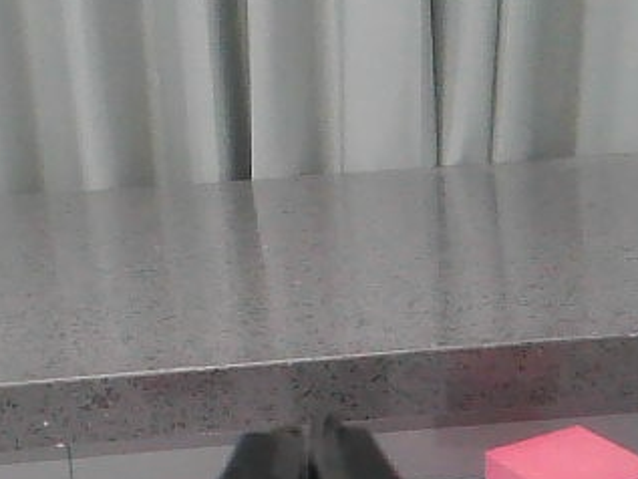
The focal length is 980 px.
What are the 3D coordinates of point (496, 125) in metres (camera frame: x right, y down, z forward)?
(0.208, -0.133, 1.167)

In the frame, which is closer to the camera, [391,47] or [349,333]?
[349,333]

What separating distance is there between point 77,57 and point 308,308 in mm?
605

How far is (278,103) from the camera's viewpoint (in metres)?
1.146

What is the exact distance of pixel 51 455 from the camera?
53.5cm

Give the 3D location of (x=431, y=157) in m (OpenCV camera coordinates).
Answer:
(0.133, -0.096, 1.172)

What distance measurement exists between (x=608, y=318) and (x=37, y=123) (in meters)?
0.795

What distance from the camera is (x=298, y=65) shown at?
3.771ft

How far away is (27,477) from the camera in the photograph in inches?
21.13

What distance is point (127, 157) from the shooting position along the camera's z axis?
115.9 cm

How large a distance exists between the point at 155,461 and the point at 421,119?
2.274 ft

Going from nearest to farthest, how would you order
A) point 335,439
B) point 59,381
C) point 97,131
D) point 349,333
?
point 335,439, point 59,381, point 349,333, point 97,131

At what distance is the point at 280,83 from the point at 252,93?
0.115ft

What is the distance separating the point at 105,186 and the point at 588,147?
1.904ft

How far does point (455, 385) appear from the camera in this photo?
540 mm

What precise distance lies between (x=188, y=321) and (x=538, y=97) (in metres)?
0.690

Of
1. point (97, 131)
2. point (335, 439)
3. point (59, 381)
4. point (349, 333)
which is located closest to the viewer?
point (335, 439)

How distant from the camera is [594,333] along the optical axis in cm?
54.5

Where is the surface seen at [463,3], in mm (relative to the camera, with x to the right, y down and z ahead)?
(163, -266, 1125)

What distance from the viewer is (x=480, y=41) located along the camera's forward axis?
1.136 m

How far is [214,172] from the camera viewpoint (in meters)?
1.155

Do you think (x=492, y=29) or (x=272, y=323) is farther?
(x=492, y=29)

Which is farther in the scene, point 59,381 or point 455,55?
point 455,55
